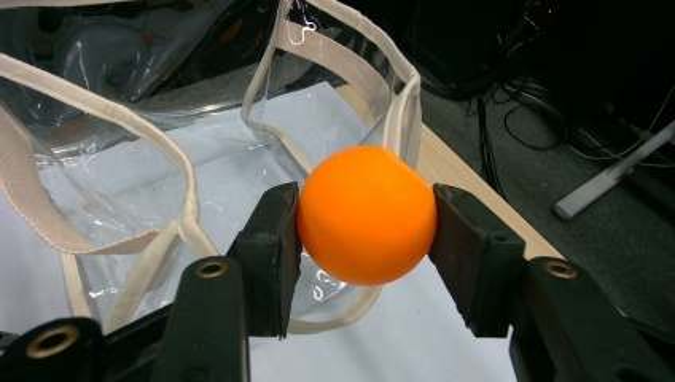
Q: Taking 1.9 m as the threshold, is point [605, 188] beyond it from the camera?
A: no
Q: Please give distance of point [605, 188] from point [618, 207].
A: My estimate is 0.09 m.
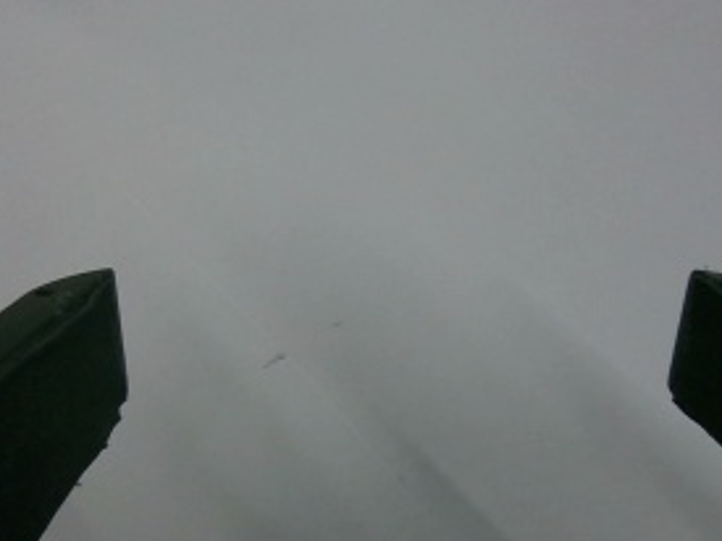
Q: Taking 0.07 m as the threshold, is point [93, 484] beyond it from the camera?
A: yes
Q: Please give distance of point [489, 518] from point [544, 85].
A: My estimate is 0.16 m.
